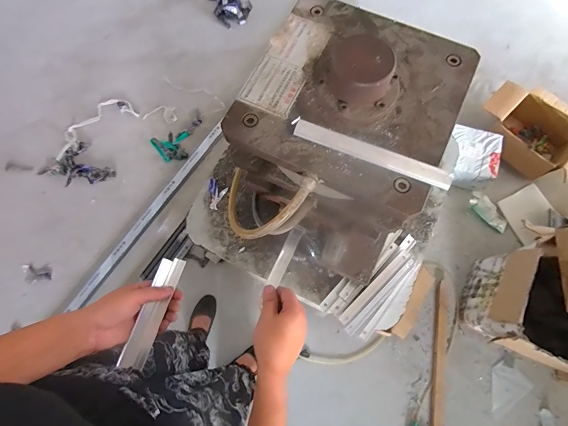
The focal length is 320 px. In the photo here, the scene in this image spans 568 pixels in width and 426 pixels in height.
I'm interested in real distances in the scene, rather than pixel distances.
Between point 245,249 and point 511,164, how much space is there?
152.5 cm

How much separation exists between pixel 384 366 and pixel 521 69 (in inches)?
69.78

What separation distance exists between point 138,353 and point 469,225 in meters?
1.514

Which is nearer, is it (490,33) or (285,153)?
(285,153)

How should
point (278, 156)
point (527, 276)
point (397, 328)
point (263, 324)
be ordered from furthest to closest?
point (397, 328), point (527, 276), point (263, 324), point (278, 156)

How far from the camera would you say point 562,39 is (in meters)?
1.821

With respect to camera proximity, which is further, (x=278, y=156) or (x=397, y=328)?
(x=397, y=328)

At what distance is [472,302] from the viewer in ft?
4.322

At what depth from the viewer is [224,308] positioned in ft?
4.642

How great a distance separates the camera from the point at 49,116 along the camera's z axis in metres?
1.763

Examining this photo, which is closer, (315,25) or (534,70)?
(315,25)

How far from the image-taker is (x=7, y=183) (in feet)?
5.249

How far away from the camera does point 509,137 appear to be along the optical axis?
1.478 metres

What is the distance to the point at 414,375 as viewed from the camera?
131.7cm

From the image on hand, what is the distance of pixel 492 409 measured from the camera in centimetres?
129.7

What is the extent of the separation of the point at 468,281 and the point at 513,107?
2.685 feet

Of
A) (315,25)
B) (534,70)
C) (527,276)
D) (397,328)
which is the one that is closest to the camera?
(315,25)

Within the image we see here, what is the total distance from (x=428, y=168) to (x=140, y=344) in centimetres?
45.5

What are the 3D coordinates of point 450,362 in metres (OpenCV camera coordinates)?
(0.700, 0.627, 1.348)

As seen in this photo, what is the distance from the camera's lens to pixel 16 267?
1.449 meters

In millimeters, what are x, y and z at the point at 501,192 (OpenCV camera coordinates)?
(1032, -96, 1527)

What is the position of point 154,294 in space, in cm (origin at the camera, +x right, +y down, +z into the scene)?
(-19.0, 12.0, 47.2)

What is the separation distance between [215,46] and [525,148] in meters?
1.666
